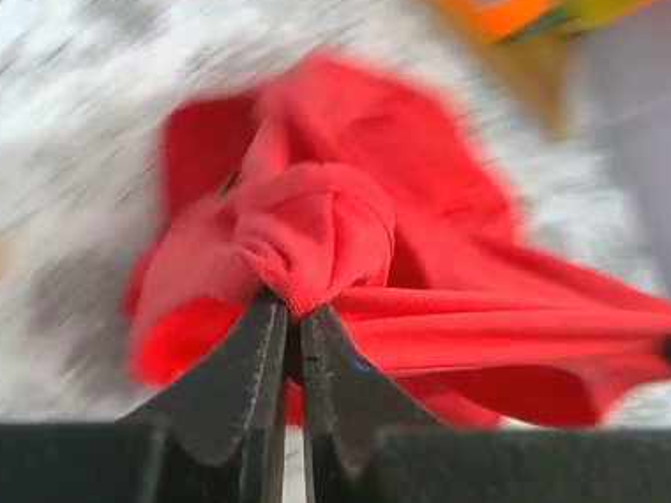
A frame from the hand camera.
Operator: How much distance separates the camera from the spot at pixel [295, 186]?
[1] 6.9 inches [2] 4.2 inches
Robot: 1
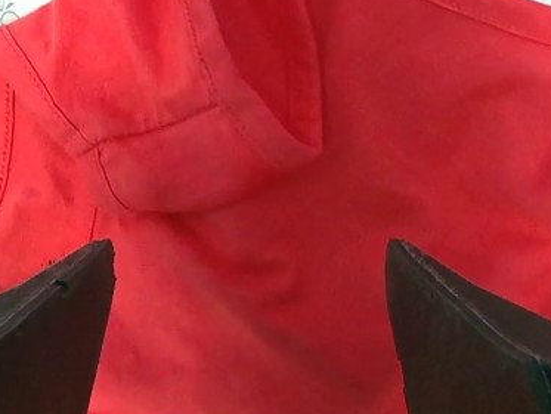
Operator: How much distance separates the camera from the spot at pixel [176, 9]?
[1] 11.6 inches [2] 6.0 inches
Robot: 2
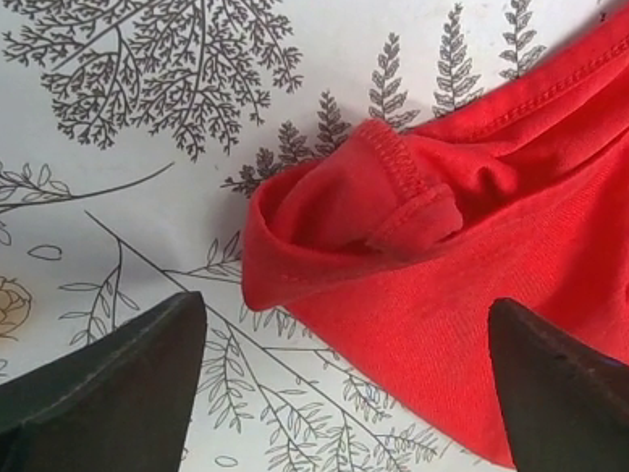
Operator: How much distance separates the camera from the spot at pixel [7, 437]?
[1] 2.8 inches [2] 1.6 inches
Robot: 1
